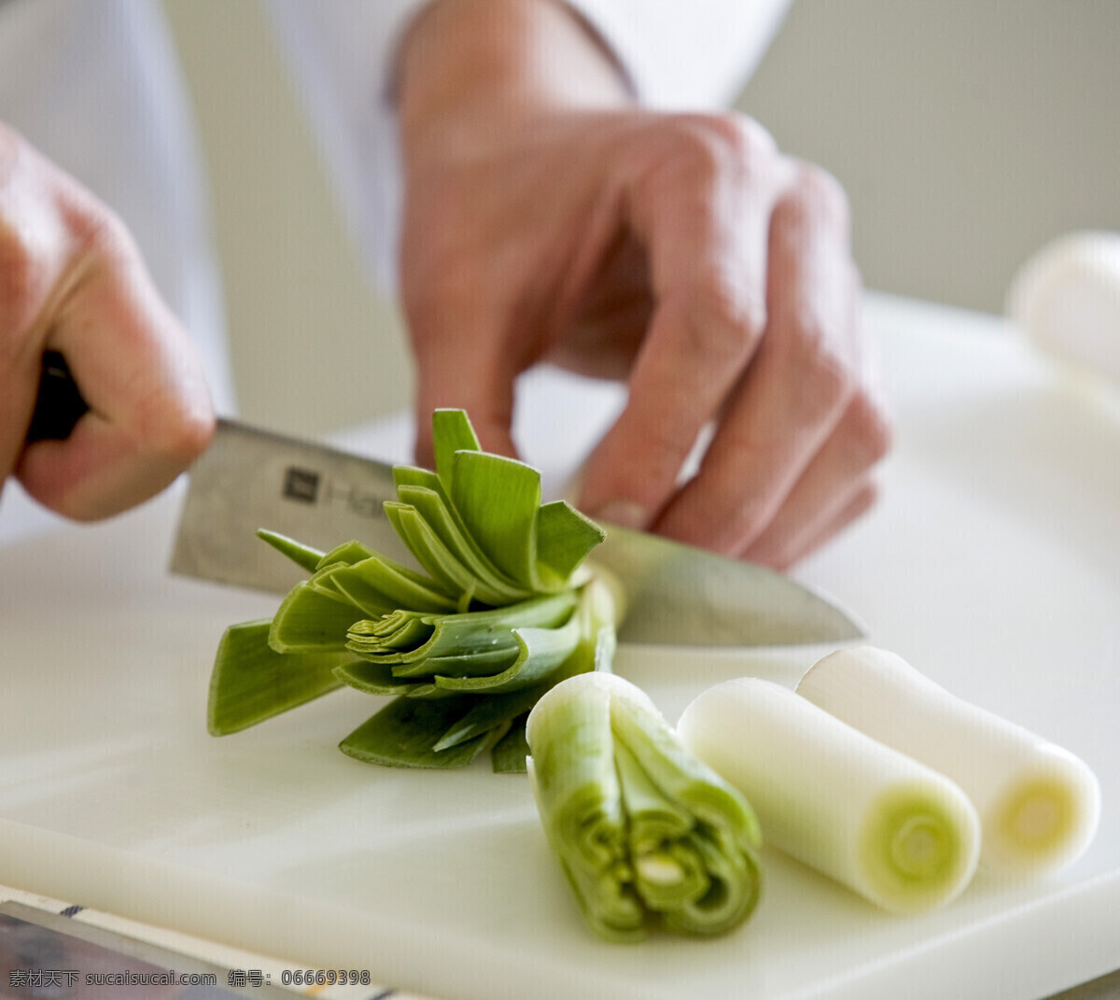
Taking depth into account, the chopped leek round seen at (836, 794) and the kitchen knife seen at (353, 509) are 7.3 inches apart.
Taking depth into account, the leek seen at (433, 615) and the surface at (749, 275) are 6.5 inches apart.
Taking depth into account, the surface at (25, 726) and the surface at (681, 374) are 7.7 inches apart.
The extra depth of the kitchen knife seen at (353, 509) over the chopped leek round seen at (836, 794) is 5.4 inches.
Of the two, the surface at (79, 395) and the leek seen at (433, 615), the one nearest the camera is the leek seen at (433, 615).
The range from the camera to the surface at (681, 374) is 21.2 inches.
